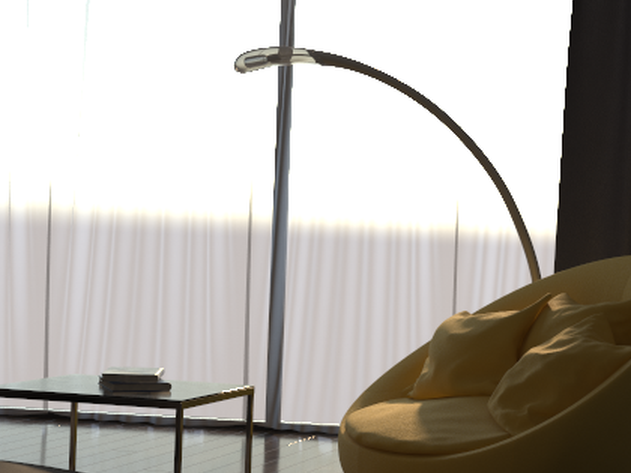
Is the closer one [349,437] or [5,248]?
[349,437]

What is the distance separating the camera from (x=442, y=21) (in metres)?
6.84

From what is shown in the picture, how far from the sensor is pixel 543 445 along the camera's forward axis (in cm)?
394

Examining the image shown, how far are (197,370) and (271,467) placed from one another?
1338 millimetres

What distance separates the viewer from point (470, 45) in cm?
678

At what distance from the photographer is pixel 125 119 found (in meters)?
7.26

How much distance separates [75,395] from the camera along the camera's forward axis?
12.4 feet

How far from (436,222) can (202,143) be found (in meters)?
1.32

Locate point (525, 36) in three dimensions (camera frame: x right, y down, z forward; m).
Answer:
(1.06, -1.02, 6.70)

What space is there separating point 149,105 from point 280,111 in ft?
2.26

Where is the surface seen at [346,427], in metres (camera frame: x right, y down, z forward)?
(0.11, 0.67, 4.71)

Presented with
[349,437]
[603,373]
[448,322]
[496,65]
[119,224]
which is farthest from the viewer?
[119,224]

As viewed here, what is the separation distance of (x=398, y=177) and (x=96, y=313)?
1.78 meters

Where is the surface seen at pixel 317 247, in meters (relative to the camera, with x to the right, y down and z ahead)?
(0.02, 0.05, 6.96)

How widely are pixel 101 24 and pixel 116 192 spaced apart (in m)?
0.89

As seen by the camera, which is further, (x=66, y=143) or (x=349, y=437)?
(x=66, y=143)

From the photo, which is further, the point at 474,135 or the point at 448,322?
the point at 474,135

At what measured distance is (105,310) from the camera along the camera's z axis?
736 centimetres

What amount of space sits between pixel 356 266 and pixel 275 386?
2.50 ft

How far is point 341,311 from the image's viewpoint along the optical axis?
6.94m

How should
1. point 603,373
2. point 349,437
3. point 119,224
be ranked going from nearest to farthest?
point 603,373 → point 349,437 → point 119,224

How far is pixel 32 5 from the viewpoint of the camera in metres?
7.46

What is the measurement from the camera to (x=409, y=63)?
6.88 meters
